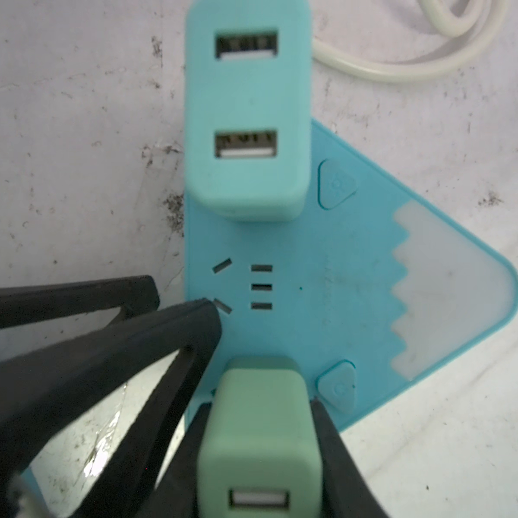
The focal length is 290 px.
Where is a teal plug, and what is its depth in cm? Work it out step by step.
Pixel: (247, 40)
Opposite edges: (185, 110), (310, 110)
Apparent span = 310 - 185 = 125 px
True span: about 2.6 cm
Depth = focal length * true span / apparent span = 290 * 2.6 / 125 = 6.0 cm
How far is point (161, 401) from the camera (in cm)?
8.6
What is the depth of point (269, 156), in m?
0.062
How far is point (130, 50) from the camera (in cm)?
12.9
